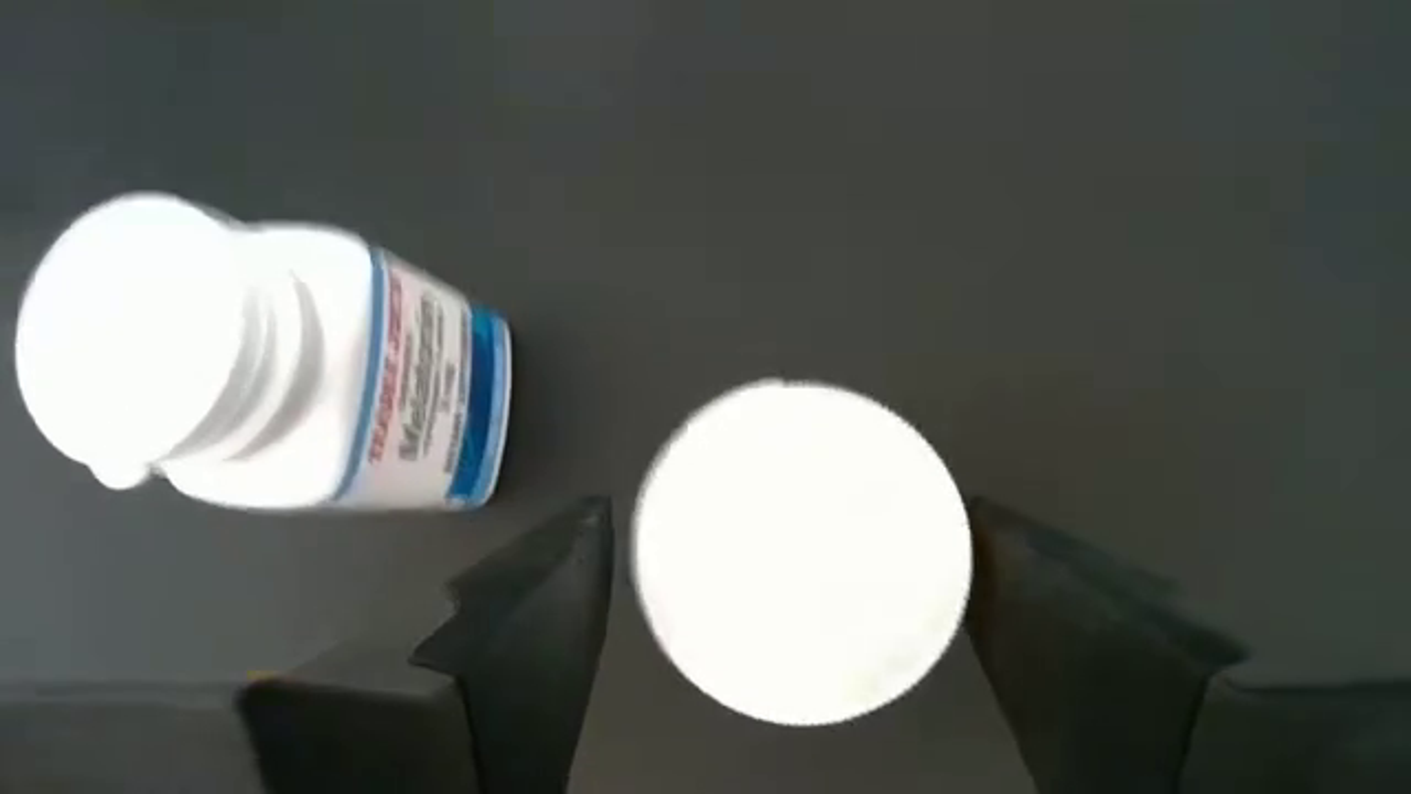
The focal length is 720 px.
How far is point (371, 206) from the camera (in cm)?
19.8
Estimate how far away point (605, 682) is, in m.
0.17
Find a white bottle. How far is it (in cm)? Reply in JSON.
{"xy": [252, 362], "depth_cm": 10.3}
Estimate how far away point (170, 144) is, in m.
0.21
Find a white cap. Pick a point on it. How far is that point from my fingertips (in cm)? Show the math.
Where the fingertips would meet: pixel (777, 529), depth ≈ 11.0 cm
White cap: pixel (135, 309), depth ≈ 10.1 cm
Forward = object depth - fingertip depth = 10.1 - 11.0 = -0.9 cm
Right of the fingertips ≈ -9.2 cm
Down from the fingertips ≈ -3.3 cm
Distance = √(forward² + right² + down²) = √((-0.9)² + (-9.2)² + (-3.3)²) = 9.8 cm
